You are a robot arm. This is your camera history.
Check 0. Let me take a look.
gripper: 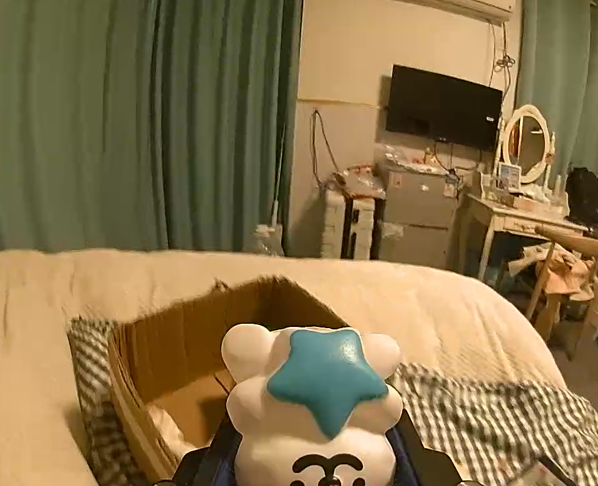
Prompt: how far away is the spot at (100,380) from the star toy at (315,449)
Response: roughly 1.7 ft

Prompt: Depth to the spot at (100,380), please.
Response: roughly 1.6 ft

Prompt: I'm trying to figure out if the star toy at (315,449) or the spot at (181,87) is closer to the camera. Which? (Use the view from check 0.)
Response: the star toy at (315,449)

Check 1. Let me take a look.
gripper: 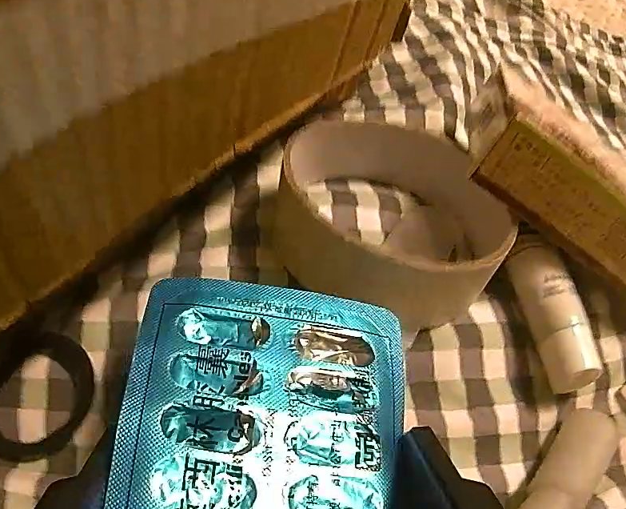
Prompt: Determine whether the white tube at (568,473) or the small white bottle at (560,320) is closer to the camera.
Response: the white tube

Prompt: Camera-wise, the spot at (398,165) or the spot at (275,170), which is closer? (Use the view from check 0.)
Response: the spot at (398,165)

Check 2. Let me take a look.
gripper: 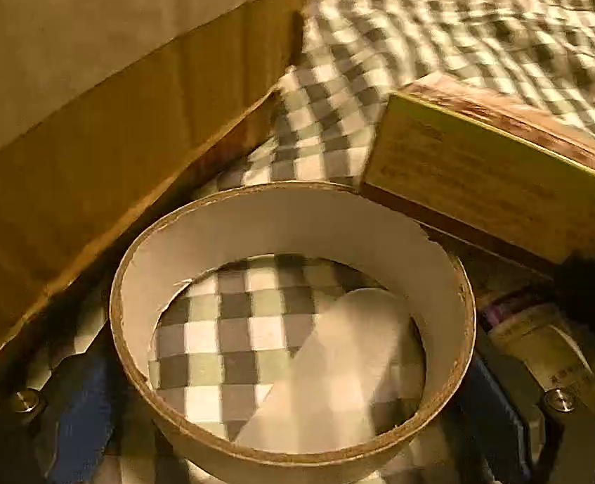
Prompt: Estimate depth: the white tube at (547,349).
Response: roughly 0.3 ft

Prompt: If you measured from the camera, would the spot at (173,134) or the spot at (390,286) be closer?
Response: the spot at (173,134)

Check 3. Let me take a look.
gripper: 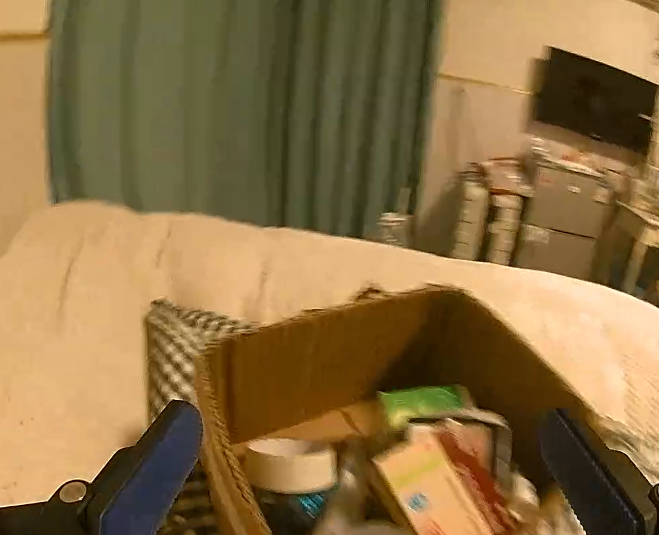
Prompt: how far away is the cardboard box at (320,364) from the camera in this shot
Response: roughly 1.3 ft

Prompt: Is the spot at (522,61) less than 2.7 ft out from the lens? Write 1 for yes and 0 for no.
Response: 0

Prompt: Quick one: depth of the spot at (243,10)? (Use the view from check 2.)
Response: roughly 0.3 ft

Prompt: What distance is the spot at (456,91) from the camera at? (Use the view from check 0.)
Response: roughly 7.1 ft

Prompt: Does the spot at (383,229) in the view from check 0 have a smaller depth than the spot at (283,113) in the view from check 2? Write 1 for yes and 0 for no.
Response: 0

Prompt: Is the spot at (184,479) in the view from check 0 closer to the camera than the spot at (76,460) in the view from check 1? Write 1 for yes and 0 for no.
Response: 1

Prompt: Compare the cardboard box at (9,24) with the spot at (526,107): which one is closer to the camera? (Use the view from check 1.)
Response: the cardboard box at (9,24)

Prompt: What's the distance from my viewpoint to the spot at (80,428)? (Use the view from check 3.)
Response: roughly 1.0 ft

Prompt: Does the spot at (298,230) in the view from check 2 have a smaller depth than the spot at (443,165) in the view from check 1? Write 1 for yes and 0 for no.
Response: 1

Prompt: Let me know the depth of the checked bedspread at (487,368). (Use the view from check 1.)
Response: roughly 0.5 ft

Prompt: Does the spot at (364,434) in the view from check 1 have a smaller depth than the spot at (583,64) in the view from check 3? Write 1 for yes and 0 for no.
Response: 1

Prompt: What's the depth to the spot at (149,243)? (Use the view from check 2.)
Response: roughly 0.4 ft

